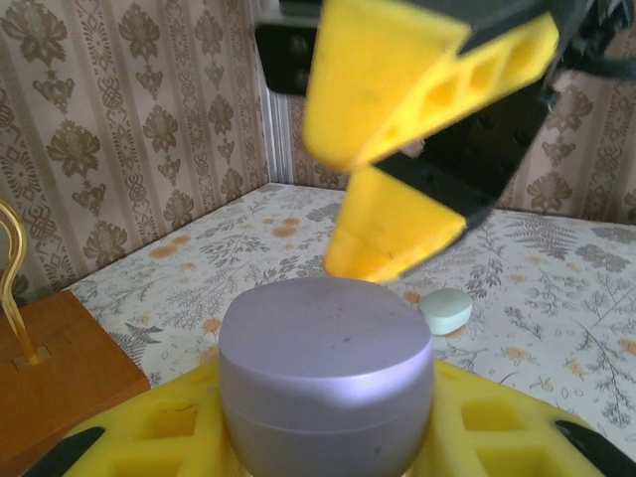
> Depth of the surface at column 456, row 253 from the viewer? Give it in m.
0.522 m.
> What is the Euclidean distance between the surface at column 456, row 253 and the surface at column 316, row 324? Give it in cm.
49.0 cm.
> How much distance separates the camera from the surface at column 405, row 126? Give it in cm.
8.7 cm.
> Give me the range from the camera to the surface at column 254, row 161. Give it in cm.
82.6 cm.
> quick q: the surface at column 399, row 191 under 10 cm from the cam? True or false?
False.
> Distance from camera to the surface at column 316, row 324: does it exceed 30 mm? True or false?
True.
